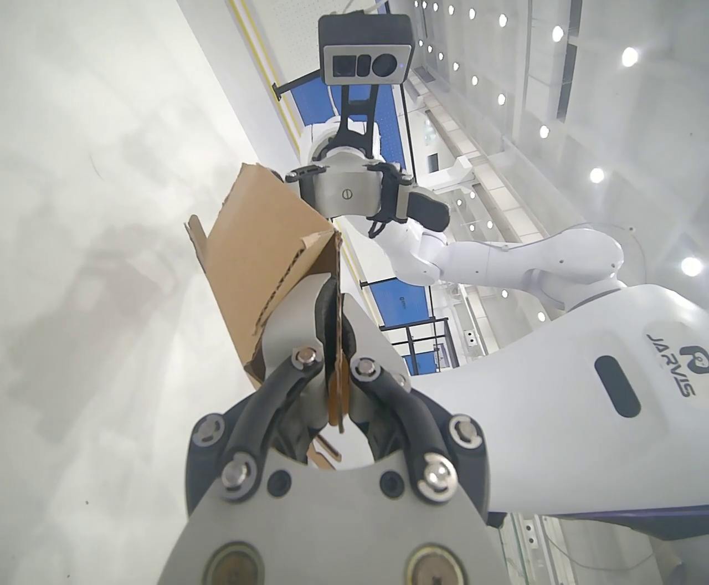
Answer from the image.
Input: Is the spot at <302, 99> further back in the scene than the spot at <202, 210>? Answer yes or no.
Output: Yes.
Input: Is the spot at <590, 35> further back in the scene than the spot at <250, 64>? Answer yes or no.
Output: Yes.
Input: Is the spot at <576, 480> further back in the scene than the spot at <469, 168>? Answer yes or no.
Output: No.
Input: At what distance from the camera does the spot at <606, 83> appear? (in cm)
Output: About 296cm.
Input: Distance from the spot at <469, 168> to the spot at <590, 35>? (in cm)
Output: About 246cm.
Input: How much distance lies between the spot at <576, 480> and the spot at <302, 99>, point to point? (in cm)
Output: About 322cm.
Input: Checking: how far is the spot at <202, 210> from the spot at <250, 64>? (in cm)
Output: About 256cm.
